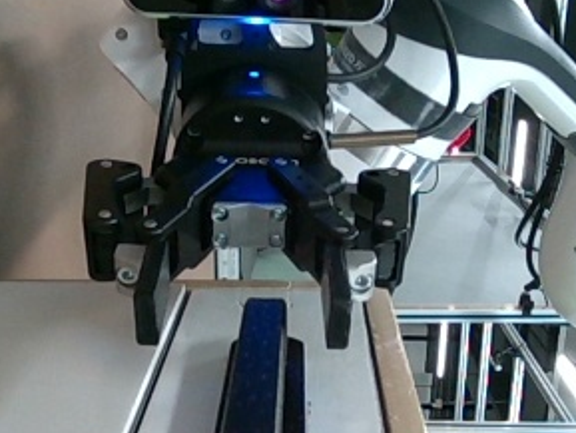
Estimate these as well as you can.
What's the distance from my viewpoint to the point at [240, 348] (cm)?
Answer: 22.8
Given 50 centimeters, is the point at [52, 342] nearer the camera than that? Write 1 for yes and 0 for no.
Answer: 1
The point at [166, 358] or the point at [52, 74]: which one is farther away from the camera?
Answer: point at [52, 74]
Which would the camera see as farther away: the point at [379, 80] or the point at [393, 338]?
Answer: point at [379, 80]
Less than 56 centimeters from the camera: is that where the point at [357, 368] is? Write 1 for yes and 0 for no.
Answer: 1
